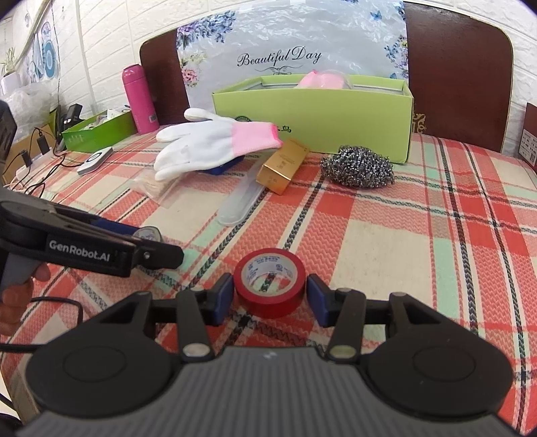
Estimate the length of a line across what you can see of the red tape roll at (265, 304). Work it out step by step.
Real size ≈ 4.1 cm
Edge pixels: (269, 248), (269, 318)
Size in the image = 318 - 248 = 70 px
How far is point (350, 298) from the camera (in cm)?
8.8
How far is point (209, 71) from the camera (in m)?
0.474
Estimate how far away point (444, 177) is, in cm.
25.3
